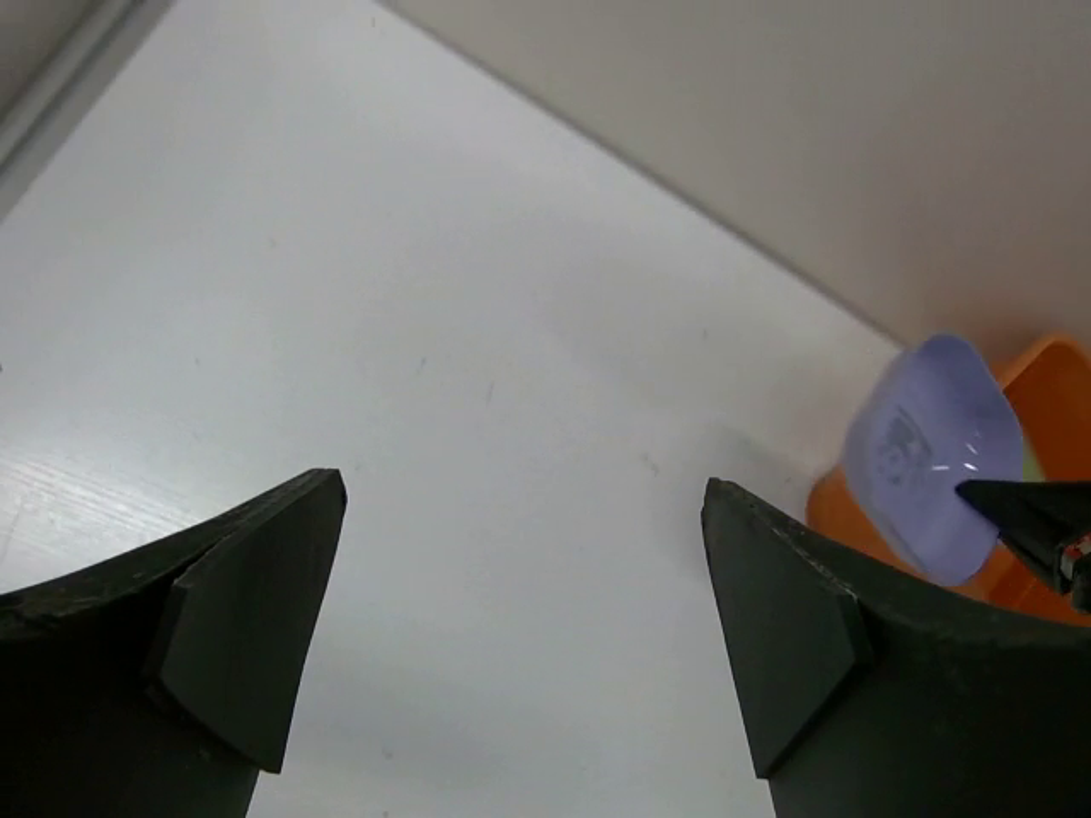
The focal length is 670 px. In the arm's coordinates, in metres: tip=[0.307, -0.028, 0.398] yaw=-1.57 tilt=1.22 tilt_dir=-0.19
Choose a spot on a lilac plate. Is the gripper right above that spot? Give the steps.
Lilac plate: pixel (938, 425)
Where the gripper would land: (292, 574)
Offset right in the image ~ 0.380 m
Offset up in the image ~ 0.099 m
Image right, in the arm's axes = (cos(yaw), sin(yaw)) = (cos(-1.57), sin(-1.57)) = (0.001, -1.000)
Image up, in the arm's axes = (-sin(yaw), cos(yaw)) = (1.000, 0.001)
Move = offset right * image right + offset up * image up = 0.380 * (0.001, -1.000) + 0.099 * (1.000, 0.001) = (0.099, -0.380) m
Goal = tip + move = (0.307, -0.028) + (0.099, -0.380) = (0.406, -0.408) m
Length of the move = sqrt(0.099**2 + (-0.380)**2) = 0.393 m
Lined up (within 0.02 m)? 0.393 >= 0.02, so no
